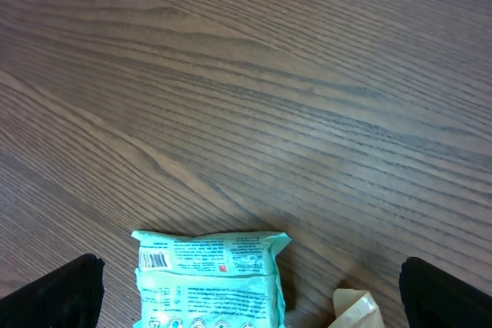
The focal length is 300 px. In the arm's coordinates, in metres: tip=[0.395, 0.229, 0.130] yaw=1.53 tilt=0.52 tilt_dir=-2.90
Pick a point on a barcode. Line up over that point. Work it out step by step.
Barcode: pixel (155, 261)
Going straight down, the gripper lands at: (287, 219)
Offset right in the picture ≈ -0.100 m
Offset up in the picture ≈ -0.033 m
Picture right, in the arm's axes = (cos(yaw), sin(yaw)) = (cos(1.53), sin(1.53)) = (0.041, 0.999)
Picture up, in the arm's axes = (-sin(yaw), cos(yaw)) = (-0.999, 0.041)
Move = offset right × picture right + offset up × picture up = -0.100 × (0.041, 0.999) + (-0.033) × (-0.999, 0.041) = (0.029, -0.101) m
Goal = tip + move = (0.395, 0.229) + (0.029, -0.101) = (0.424, 0.128) m
Distance to move = √(0.029² + (-0.101)²) = 0.105 m
Lined up before the move (within 0.02 m)? 0.105 ≥ 0.02, so no
